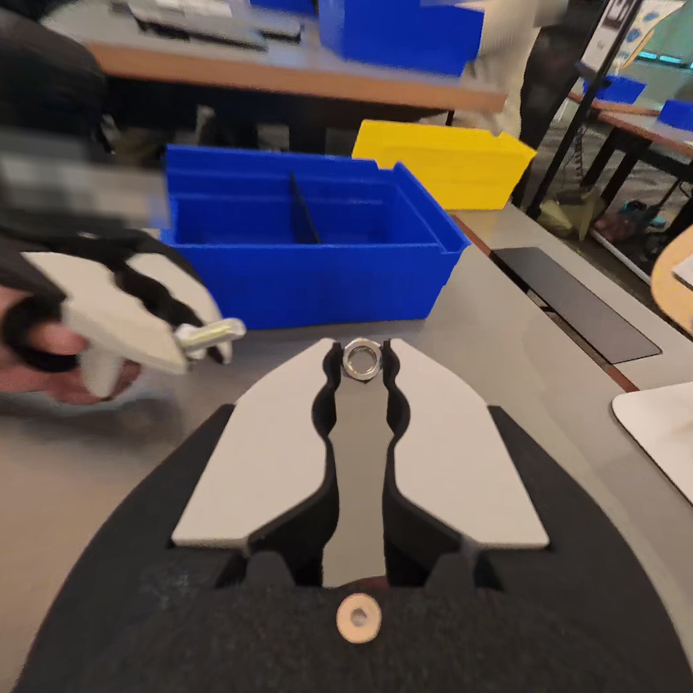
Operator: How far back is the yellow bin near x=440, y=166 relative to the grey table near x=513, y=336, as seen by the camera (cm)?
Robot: 16.5 cm.
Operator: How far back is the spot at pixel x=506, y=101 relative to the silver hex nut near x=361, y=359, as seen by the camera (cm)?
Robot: 102.9 cm.
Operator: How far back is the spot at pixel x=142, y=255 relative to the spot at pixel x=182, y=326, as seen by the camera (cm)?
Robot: 4.1 cm.
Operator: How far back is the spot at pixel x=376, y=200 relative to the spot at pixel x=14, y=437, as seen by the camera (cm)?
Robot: 24.2 cm.
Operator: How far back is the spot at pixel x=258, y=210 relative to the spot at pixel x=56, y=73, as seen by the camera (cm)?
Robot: 29.3 cm.
